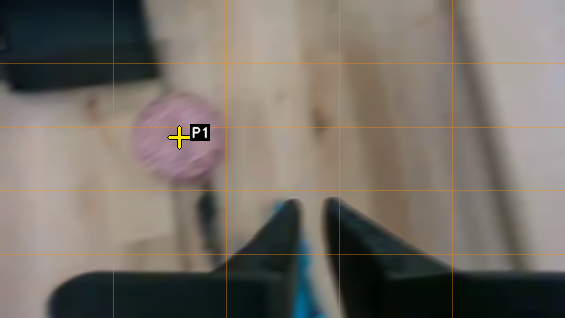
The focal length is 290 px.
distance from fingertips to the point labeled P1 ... 0.129 m
